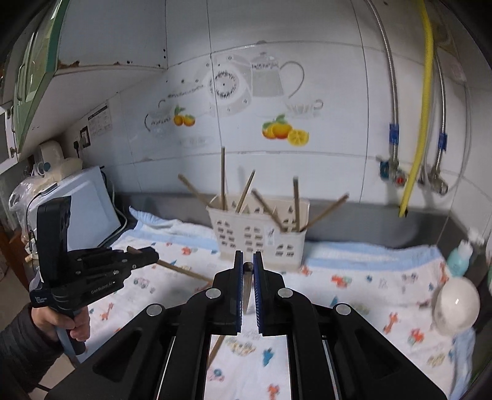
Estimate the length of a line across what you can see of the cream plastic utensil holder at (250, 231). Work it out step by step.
Actual size ~ 18.7 cm
Edge pixels: (213, 228), (305, 236)
Size in the image = sqrt((305 - 213)**2 + (236 - 228)**2) = 92 px
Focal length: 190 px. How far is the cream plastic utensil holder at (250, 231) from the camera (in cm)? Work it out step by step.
Depth = focal length * actual size / size in the image = 190 * 18.7 / 92 = 38.6 cm
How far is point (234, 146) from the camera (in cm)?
41.9
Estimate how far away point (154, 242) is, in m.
0.514
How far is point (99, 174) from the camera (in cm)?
48.8
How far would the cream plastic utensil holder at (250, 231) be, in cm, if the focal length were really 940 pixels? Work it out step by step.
Depth = focal length * actual size / size in the image = 940 * 18.7 / 92 = 191.1 cm
